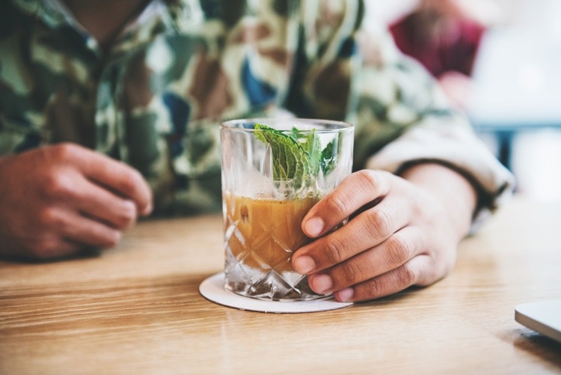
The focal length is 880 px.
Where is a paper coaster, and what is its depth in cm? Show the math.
Pixel: (260, 305)
Edge pixels: (199, 290), (351, 304)
Span in pixels = √((351 - 199)² + (304 - 290)²) = 153 px
True span ≈ 9.1 cm
Distance from the camera = focal length · true span / span in pixels = 880 · 9.1 / 153 = 52.3 cm
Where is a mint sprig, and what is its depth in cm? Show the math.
Pixel: (297, 154)
Edge pixels: (255, 135), (332, 170)
Span in pixels = √((332 - 255)² + (170 - 135)²) = 85 px
True span ≈ 4.9 cm
Distance from the camera = focal length · true span / span in pixels = 880 · 4.9 / 85 = 50.7 cm
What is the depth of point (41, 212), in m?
0.62
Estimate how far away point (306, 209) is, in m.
0.52
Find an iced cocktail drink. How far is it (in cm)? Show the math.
Pixel: (276, 197)
Edge pixels: (250, 296), (295, 120)
Span in pixels = √((295 - 250)² + (296 - 120)²) = 182 px
True span ≈ 10.8 cm
Distance from the camera = focal length · true span / span in pixels = 880 · 10.8 / 182 = 52.2 cm
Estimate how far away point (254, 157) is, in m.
0.52
